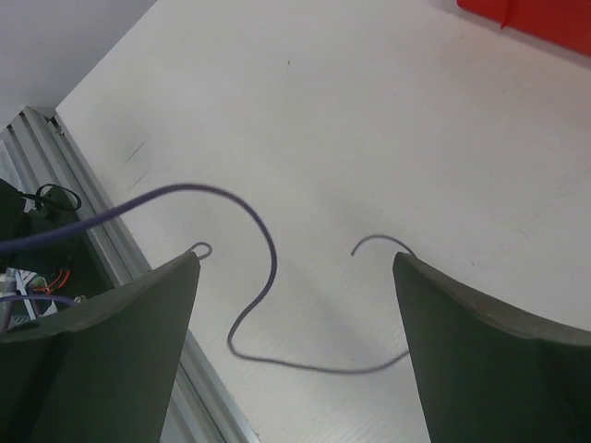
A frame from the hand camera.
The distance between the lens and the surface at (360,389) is 283 mm.
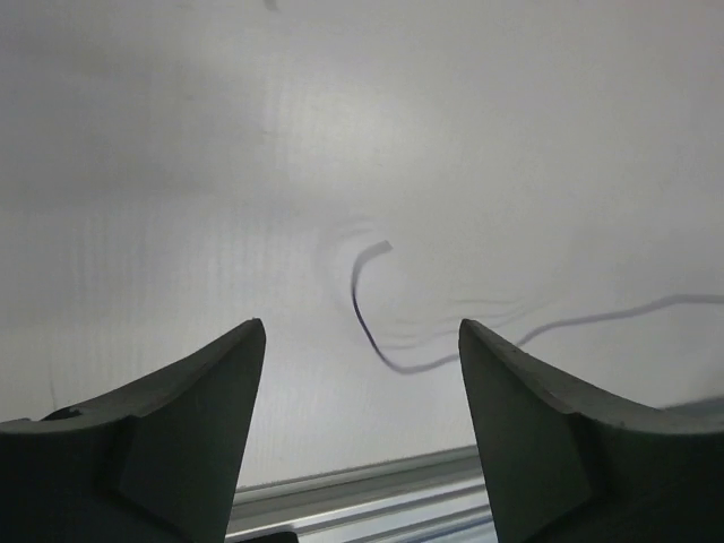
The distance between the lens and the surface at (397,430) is 314 mm.
